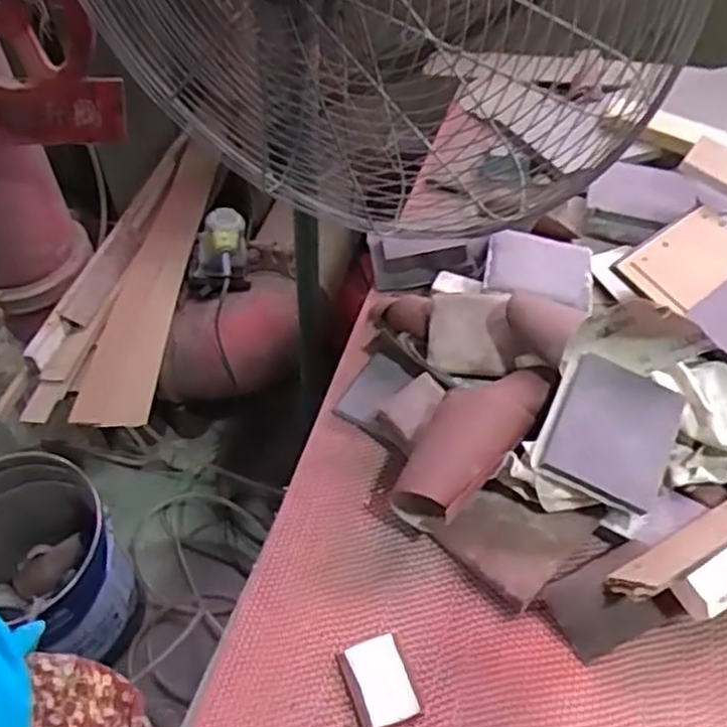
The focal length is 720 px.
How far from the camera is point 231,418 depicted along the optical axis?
157.0 centimetres

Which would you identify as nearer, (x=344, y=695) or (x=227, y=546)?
(x=344, y=695)

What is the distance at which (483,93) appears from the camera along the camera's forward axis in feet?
4.268

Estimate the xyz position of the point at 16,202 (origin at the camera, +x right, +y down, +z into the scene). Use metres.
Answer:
(-0.549, -0.254, 1.100)

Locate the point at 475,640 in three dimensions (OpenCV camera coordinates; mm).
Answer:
(96, 238, 625)

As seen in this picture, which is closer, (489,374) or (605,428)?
(605,428)

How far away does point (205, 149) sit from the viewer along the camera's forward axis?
1536 millimetres

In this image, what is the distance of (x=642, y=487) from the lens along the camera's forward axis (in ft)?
2.171

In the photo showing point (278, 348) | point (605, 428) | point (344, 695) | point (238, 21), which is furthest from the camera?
point (278, 348)

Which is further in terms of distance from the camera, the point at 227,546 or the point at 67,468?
the point at 227,546

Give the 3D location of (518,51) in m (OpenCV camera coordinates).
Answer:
(0.270, -0.548, 1.287)

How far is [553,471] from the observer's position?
2.143 ft

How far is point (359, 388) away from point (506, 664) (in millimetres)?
317

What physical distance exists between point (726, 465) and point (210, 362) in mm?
876

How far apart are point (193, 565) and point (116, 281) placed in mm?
564

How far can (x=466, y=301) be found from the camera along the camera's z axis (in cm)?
77.3

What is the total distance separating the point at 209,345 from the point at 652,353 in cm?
83.4

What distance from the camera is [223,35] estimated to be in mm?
786

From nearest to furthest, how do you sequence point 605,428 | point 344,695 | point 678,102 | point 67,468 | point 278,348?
point 344,695 → point 605,428 → point 678,102 → point 67,468 → point 278,348

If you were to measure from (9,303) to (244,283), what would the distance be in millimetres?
417

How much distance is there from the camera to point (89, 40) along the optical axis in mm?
861

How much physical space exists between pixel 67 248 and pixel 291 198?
1.784 feet

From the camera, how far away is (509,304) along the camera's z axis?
2.462 ft
